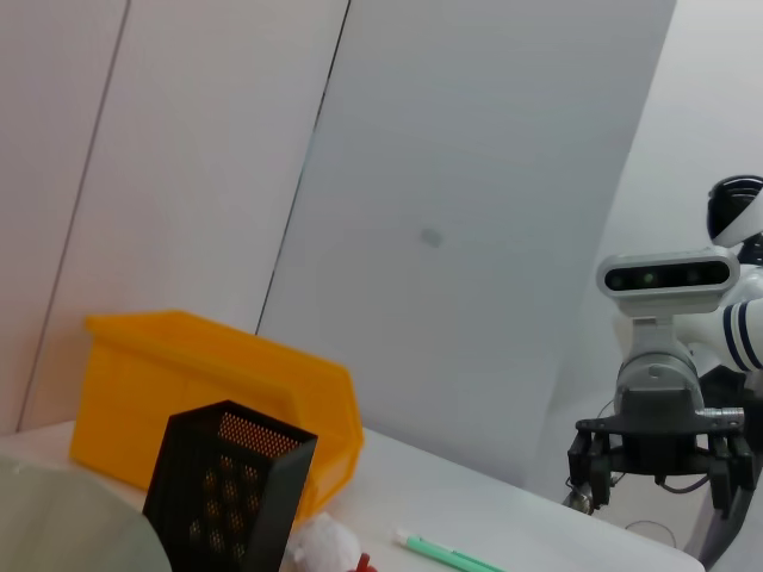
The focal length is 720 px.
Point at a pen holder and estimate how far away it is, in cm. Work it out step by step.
Position in the image: (231, 470)
Edge pixels: (154, 472), (294, 512)
Size in pixels = √((294 - 154)² + (512 - 472)²) = 146 px
True size ≈ 9.2 cm
Depth = focal length · true size / size in pixels = 720 · 9.2 / 146 = 45.4 cm
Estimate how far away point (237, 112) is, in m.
0.785
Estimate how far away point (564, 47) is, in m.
0.884
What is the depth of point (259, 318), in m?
0.998
